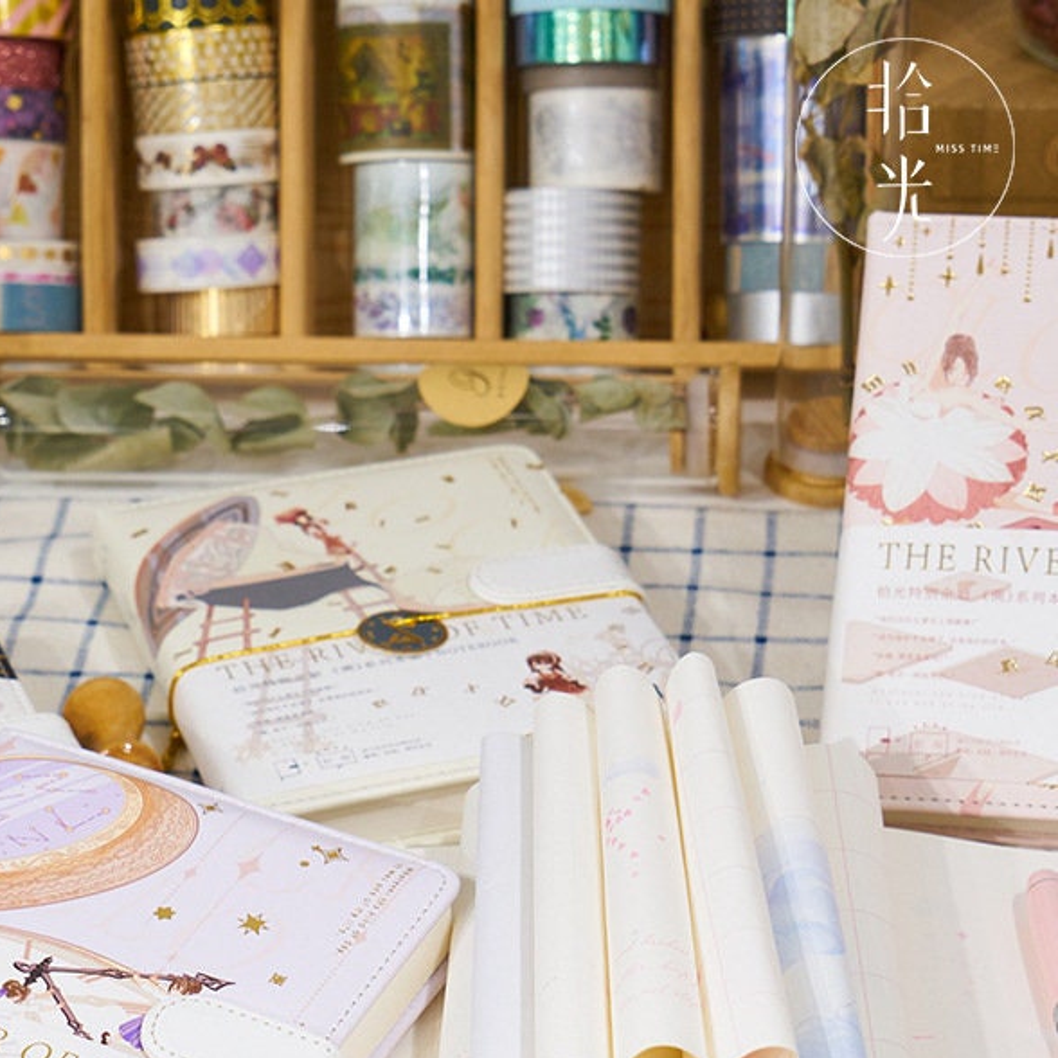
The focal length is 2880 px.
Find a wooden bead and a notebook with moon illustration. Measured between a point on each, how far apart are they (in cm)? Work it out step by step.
Wooden bead: at (107, 717), depth: about 84.1 cm
Notebook with moon illustration: at (373, 628), depth: about 84.5 cm
Gap across the image: about 8.2 cm
Depth gap = 84.5 - 84.1 = 0.4 cm
Straight-line distance = sqrt(gap across the image^2 + depth gap^2) = sqrt(8.2^2 + 0.4^2) = 8.2 cm
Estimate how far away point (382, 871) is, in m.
0.73
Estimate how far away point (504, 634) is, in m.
0.84
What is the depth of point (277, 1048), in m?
0.67
